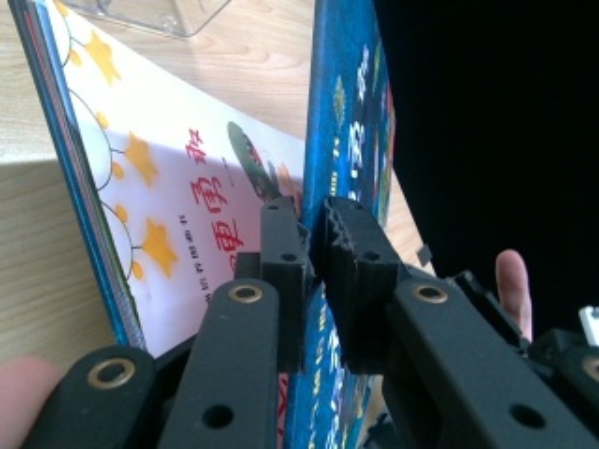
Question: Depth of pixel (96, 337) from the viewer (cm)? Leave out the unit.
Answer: 18.9

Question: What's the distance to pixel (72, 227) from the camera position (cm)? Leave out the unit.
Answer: 19.6

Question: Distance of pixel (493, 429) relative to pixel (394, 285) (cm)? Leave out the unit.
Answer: 3.5

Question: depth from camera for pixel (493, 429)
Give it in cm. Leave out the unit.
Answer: 4.6

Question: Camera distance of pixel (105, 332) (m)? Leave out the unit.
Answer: 0.194

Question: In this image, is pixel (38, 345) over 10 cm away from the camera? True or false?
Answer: true

